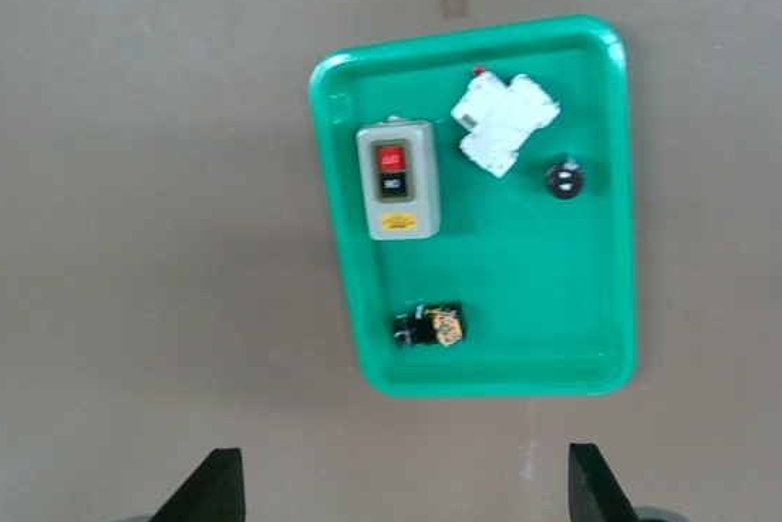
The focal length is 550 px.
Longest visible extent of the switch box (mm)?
about 100 mm
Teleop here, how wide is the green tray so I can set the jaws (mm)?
about 261 mm
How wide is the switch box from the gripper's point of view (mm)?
about 65 mm
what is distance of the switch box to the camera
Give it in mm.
about 452 mm
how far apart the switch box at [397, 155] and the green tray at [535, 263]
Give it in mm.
about 163 mm
